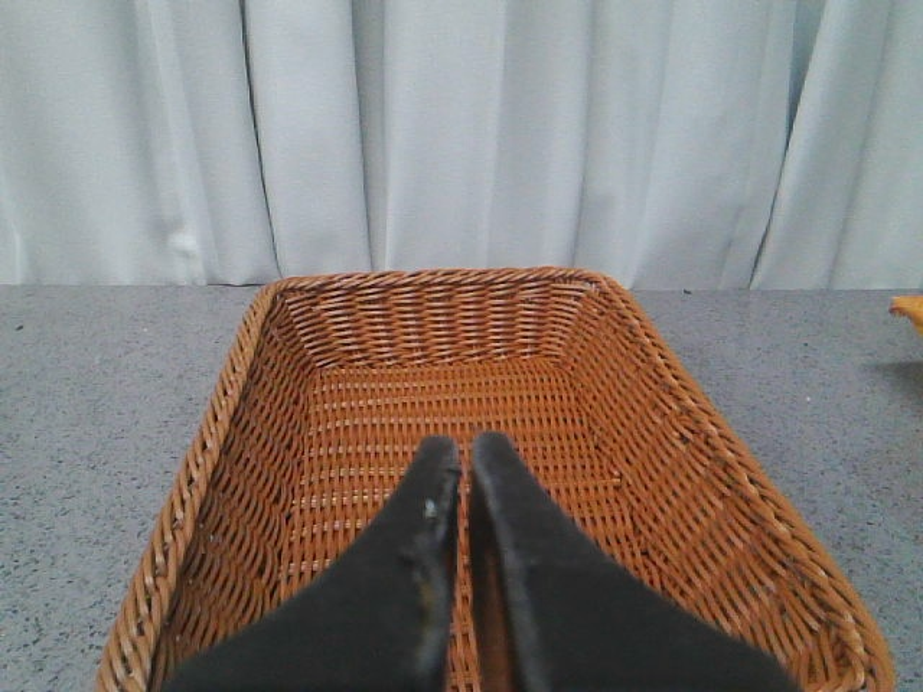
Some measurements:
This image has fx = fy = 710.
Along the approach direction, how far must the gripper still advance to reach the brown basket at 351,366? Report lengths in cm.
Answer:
around 35.1 cm
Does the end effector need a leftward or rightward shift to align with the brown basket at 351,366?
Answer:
left
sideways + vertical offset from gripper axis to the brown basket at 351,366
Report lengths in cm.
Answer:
left by 7.2 cm / down by 13.2 cm
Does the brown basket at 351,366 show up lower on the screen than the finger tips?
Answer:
no
